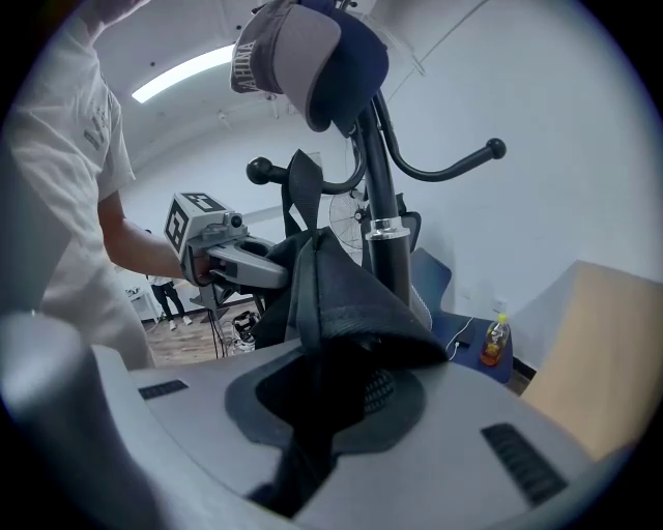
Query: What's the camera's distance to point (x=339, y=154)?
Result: About 91.5 inches from the camera.
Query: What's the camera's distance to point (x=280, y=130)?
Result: About 80.0 inches from the camera.
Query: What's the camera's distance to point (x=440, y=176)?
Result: About 5.2 inches from the camera.
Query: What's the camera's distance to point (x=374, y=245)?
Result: About 7.3 inches from the camera.
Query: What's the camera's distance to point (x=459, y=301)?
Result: About 39.4 inches from the camera.
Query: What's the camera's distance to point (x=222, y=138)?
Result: About 71.6 inches from the camera.
